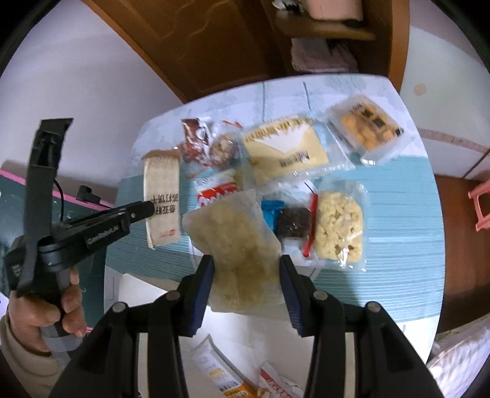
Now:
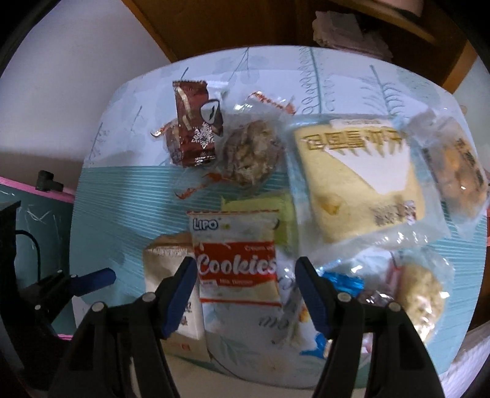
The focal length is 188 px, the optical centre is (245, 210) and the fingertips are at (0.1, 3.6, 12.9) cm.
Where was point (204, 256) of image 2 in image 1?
[202, 198]
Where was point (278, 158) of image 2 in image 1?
[235, 150]
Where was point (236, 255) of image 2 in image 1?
[217, 192]
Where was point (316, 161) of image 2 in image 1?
[249, 146]
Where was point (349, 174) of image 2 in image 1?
[266, 147]
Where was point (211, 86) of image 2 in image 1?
[202, 120]
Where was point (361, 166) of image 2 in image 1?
[272, 142]
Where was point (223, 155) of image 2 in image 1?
[208, 154]
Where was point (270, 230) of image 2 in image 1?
[231, 177]
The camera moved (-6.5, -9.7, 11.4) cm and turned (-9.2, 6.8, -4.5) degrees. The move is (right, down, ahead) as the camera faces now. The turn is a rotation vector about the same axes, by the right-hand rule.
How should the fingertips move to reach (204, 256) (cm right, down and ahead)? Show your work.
Same point in image 1: (202, 198)
Lens distortion: small
Corrected for the turn = (202, 198) rotated by (9.2, -6.8, 4.5) degrees = (179, 162)
Disparity in y = 162 - 256 = -94 px
Pixels from centre = 162 - 210 = -48 px
Depth = (focal length × move down - pixels from centre × move ahead) / disparity = (188 × (-9.7) - (-48) × 11.4) / (-94) = (-1823.6 - (-547.2)) / (-94) = -1276.4 / (-94) = 13.6 cm
Right of the camera ≈ -3.1 cm
Down from the camera ≈ 3.4 cm
Offset = (right, down, depth) - fingertips = (-3.1, 3.4, 13.6) - (0.1, 3.6, 12.9) = (-3.2, -0.2, 0.7) cm
Would closing now pinch that exact spot? maybe
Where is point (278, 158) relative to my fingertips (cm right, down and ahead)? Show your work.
Same point in image 1: (235, 150)
Lens distortion: small
Corrected for the turn = (235, 150) rotated by (9.2, -6.8, 4.5) degrees = (217, 112)
Disparity in x = 217 - 278 = -61 px
Pixels from centre = 217 - 245 = -28 px
Depth = (focal length × move right - pixels from centre × move ahead) / disparity = (188 × (-6.5) - (-28) × 11.4) / (-61) = (-1222 - (-319.2)) / (-61) = -902.8 / (-61) = 14.8 cm
Right of the camera ≈ 2.7 cm
Down from the camera ≈ -4.3 cm
Offset = (right, down, depth) - fingertips = (2.7, -4.3, 14.8) - (0.1, 3.6, 12.9) = (2.6, -7.9, 1.9) cm
Would closing now pinch that exact spot? no
